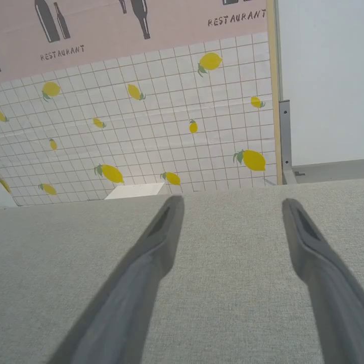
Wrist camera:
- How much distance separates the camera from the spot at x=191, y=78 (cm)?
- Approximately 84.3 cm.
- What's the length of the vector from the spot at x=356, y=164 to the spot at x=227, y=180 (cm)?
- Roughly 57.9 cm.
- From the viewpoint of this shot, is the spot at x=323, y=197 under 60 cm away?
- yes
